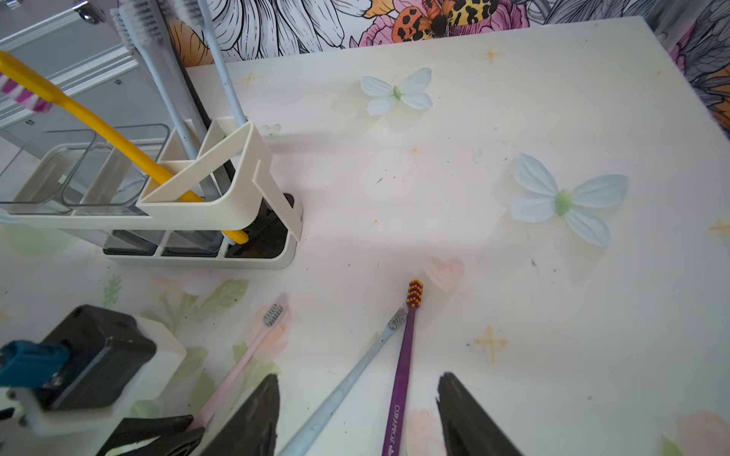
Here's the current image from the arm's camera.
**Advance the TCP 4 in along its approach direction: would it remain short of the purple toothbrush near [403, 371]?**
No.

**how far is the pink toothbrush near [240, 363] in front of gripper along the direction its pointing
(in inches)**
4.0 in.

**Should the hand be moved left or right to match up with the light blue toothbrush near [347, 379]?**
Left.

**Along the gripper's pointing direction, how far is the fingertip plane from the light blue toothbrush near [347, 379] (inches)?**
3.3 in.

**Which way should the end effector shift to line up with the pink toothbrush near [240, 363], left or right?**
Left.

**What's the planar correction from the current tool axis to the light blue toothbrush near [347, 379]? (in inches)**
Left by 0.4 in, down by 4.4 in.

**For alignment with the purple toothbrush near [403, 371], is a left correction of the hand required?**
No.

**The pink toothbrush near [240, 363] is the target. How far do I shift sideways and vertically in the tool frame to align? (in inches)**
Left by 4.4 in, down by 4.6 in.

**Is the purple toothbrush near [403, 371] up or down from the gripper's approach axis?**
Down.

